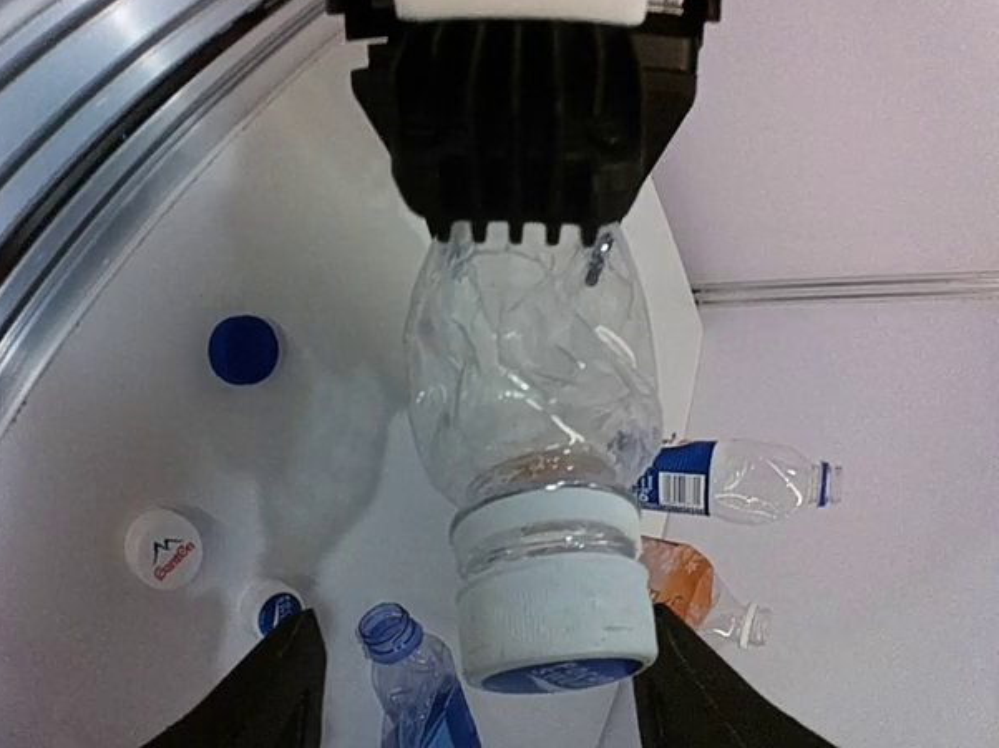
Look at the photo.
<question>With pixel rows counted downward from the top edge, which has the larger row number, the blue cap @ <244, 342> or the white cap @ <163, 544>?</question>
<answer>the white cap</answer>
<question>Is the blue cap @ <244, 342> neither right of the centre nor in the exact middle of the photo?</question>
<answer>yes</answer>
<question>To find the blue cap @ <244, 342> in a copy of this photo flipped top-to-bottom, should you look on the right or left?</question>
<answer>left</answer>
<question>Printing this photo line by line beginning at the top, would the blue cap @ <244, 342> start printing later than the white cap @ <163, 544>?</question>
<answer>no</answer>
